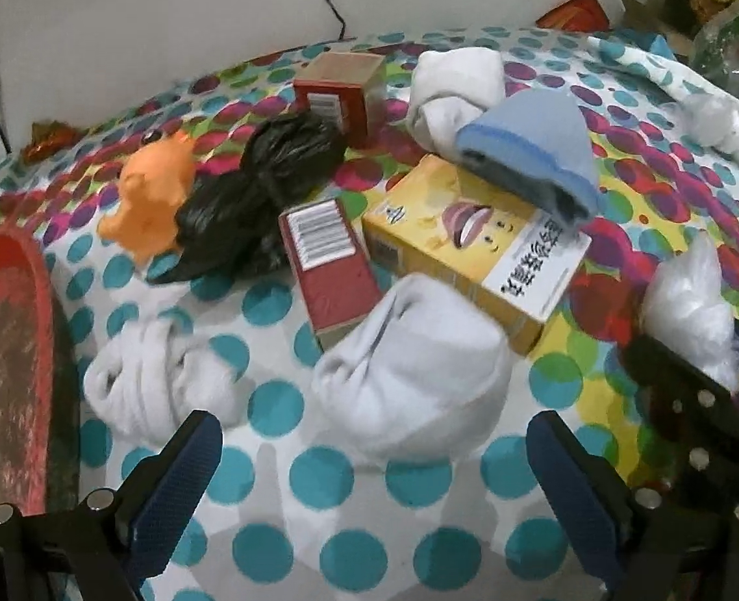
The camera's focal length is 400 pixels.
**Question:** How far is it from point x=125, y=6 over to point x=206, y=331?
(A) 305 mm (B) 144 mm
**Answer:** (A) 305 mm

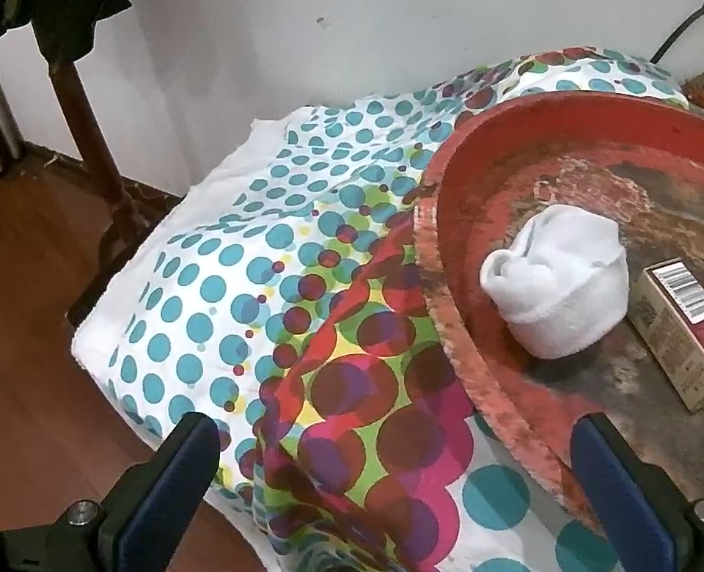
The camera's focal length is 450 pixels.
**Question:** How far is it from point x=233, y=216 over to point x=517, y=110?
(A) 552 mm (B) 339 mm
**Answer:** (B) 339 mm

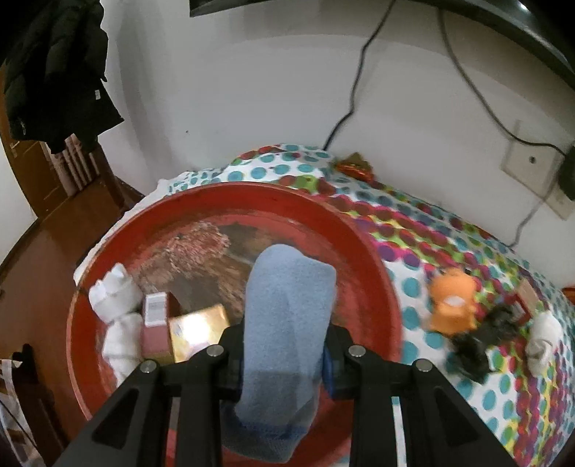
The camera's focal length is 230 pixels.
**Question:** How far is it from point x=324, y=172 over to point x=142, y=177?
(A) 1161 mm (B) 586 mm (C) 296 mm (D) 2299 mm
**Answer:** (A) 1161 mm

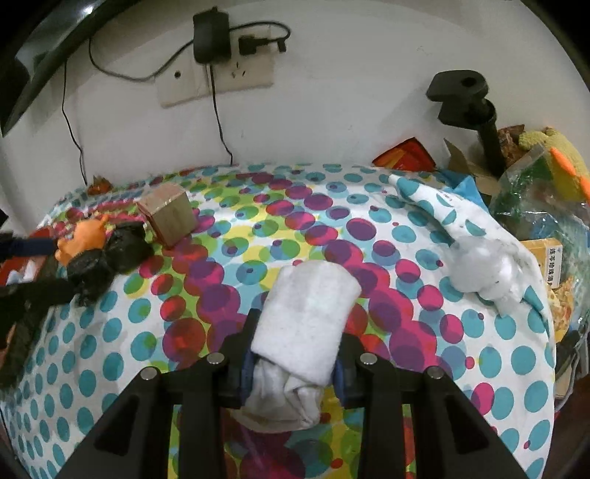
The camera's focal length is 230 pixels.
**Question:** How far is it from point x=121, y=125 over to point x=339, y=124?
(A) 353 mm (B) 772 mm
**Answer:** (A) 353 mm

